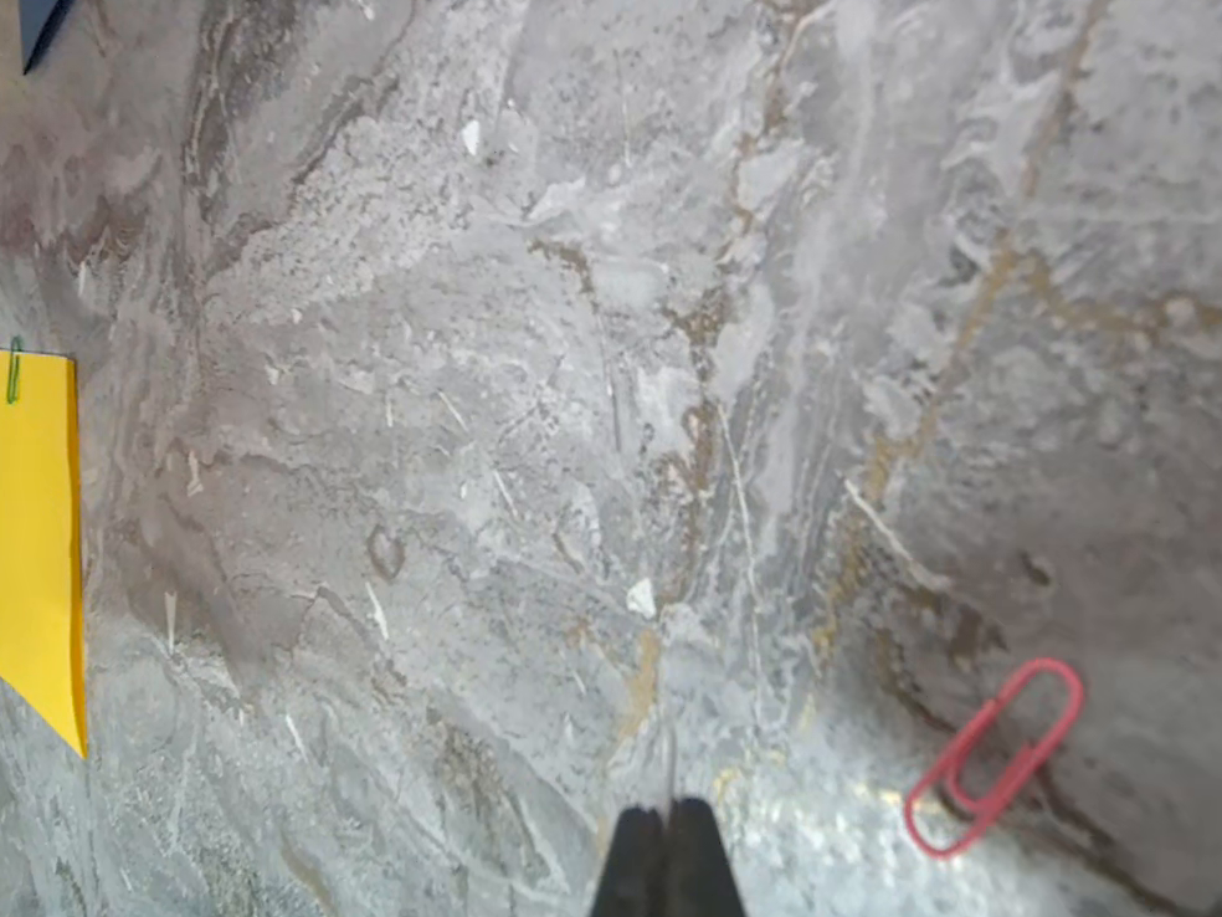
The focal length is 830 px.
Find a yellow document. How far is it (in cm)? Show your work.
Location: (18, 442)
Opposite edges: (10, 353), (19, 693)
Span in pixels = sqrt((19 - 10)^2 + (693 - 353)^2) = 340 px
True span ≈ 14.9 cm
Distance from the camera = focal length * true span / span in pixels = 830 * 14.9 / 340 = 36.4 cm
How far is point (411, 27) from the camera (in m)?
0.17
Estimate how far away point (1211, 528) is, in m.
0.09
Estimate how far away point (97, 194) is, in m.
0.30
